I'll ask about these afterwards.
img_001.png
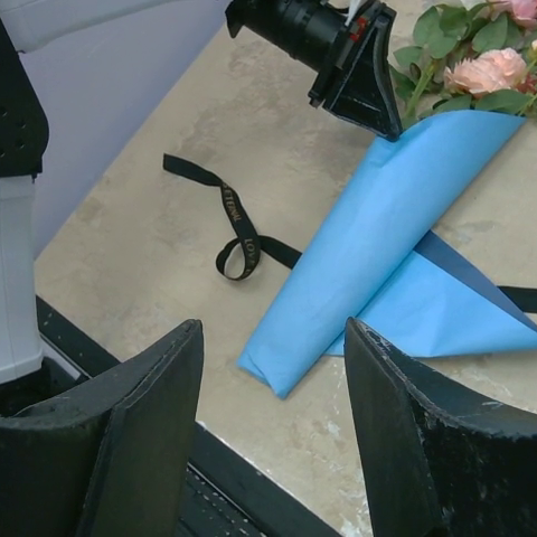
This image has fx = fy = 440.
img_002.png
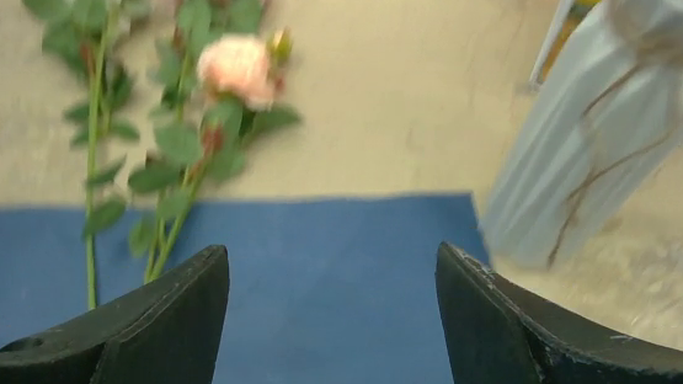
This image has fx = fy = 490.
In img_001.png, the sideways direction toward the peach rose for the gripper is right.
